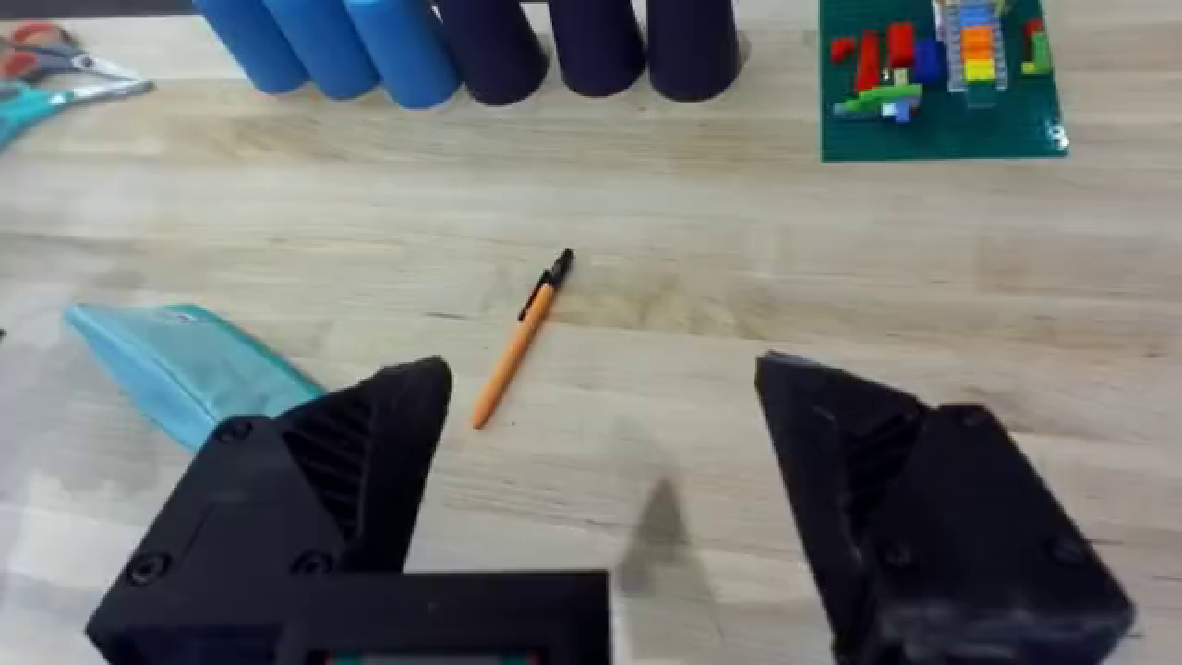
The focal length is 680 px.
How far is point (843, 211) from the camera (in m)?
0.48
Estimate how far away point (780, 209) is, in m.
0.49
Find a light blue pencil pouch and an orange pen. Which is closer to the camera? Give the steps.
Light blue pencil pouch: pixel (198, 375), depth: about 41.9 cm
Orange pen: pixel (530, 316), depth: about 48.1 cm
Depths: 41.9 < 48.1
Closer: light blue pencil pouch
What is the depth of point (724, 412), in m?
0.44
